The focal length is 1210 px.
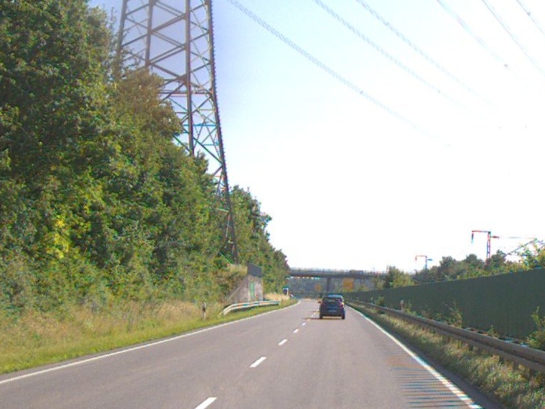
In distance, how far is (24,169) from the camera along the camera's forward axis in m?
39.5

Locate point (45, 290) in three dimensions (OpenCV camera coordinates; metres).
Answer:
(-7.60, 2.79, 41.56)

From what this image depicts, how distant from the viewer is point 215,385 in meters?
20.8

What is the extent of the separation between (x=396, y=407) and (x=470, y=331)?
1384cm

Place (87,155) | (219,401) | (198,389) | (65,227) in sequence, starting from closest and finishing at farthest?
(219,401)
(198,389)
(87,155)
(65,227)

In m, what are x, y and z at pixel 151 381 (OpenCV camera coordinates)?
(-2.12, 2.96, 21.46)

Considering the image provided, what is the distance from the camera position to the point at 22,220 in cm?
3821

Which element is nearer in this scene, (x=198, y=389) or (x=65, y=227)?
(x=198, y=389)

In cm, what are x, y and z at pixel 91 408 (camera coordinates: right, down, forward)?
(-241, 260, 1636)

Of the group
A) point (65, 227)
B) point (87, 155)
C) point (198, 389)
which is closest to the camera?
point (198, 389)

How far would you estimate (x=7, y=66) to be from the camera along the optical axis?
38221mm

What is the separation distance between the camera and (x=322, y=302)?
76164 mm

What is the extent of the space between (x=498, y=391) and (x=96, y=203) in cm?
2612

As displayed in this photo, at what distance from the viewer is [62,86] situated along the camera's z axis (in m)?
41.0

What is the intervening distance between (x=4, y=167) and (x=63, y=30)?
4.98m

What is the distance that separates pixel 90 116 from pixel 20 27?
10.7 feet

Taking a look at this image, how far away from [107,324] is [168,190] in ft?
47.7

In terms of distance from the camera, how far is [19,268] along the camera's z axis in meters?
39.2

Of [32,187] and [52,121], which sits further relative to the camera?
[52,121]

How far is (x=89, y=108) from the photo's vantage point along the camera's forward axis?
3927 centimetres

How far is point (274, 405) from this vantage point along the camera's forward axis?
17.0 m

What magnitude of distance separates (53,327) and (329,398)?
22062 millimetres
